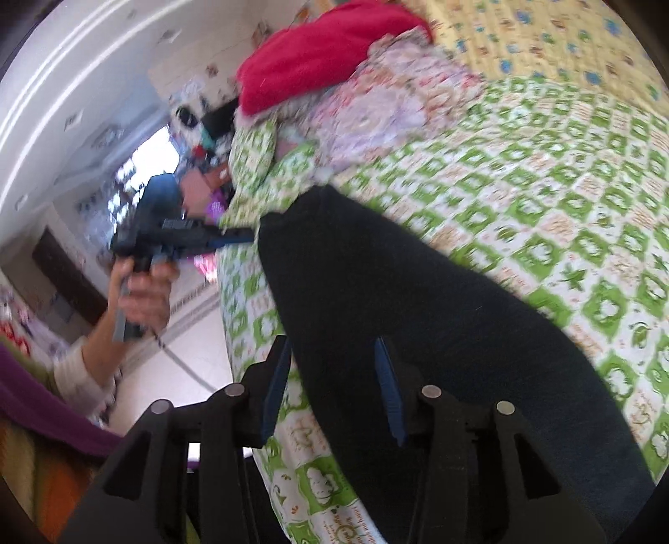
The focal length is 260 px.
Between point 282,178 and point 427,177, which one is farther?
point 282,178

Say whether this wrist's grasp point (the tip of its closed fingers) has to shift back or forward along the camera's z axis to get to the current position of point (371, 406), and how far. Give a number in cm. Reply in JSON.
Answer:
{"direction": "forward", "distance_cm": 2.1}

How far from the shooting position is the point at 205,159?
2.239 metres

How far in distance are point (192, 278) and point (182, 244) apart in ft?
8.550

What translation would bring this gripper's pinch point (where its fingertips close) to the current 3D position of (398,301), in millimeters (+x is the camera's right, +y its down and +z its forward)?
(49, -17, 62)

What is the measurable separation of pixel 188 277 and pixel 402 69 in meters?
2.789

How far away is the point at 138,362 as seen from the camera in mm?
1830

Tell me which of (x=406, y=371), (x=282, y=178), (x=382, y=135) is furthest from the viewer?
(x=282, y=178)

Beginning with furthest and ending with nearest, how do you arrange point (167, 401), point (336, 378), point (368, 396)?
point (336, 378) → point (368, 396) → point (167, 401)

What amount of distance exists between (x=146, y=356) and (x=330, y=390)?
2498mm

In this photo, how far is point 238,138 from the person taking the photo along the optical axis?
1.936 feet

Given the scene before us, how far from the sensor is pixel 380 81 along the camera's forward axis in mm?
421

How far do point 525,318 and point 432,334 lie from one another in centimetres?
6.8

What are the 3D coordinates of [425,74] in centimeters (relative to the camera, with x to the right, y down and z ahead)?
(19.3, -41.8, 38.8)

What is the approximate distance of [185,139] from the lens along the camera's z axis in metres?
2.152

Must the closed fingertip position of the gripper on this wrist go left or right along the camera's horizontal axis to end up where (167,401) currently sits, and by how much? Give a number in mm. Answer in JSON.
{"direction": "left", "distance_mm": 56}

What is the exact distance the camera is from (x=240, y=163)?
0.565 meters

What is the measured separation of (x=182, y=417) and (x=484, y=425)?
99mm

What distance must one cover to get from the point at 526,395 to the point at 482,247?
0.141m

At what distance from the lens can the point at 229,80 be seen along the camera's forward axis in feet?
6.564

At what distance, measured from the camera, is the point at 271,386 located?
0.083 metres

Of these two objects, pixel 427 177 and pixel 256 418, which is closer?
pixel 256 418

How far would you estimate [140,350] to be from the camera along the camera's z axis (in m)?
1.971

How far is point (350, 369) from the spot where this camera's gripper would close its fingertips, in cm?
5.5

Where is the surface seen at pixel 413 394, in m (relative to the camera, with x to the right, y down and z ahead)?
(0.027, 0.040, 0.078)

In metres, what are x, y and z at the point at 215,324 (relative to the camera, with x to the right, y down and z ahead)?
(-0.857, 0.356, 1.726)

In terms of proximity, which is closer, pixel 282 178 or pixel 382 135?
pixel 382 135
